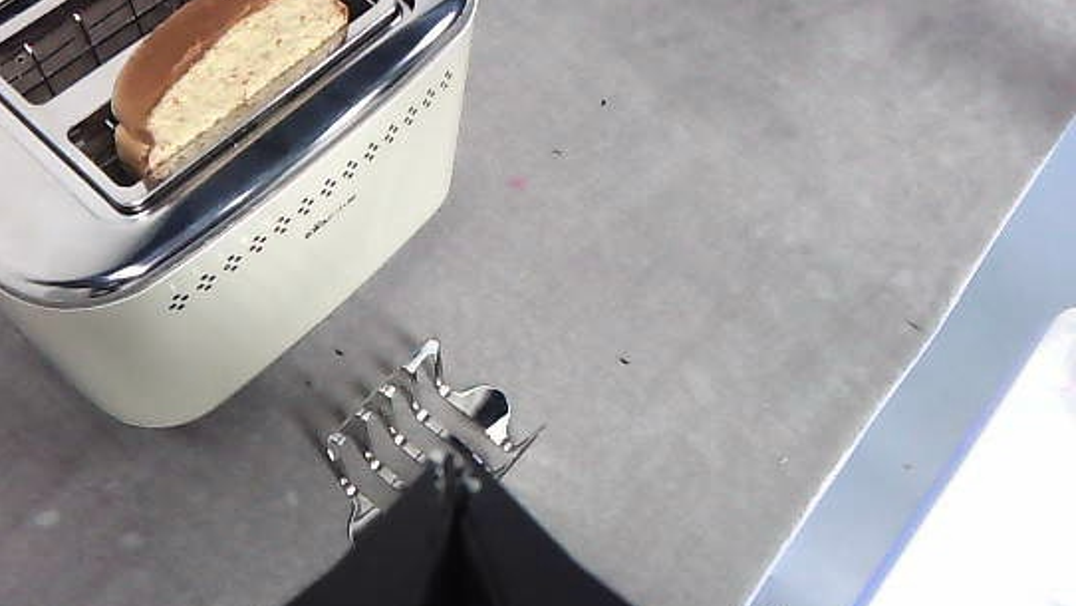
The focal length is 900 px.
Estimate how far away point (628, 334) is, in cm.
53.9
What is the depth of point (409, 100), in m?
0.406
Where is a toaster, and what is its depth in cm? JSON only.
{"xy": [159, 291], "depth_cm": 35.1}
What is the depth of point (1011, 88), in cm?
64.3
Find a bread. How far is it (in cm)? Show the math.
Position in the image: (270, 18)
Edge pixels: (180, 8), (257, 102)
Apparent size = √((257 - 180)² + (102 - 8)²) = 122 px
Actual size ≈ 4.8 cm
Distance = focal length · actual size / apparent size = 900 · 4.8 / 122 = 35.4 cm
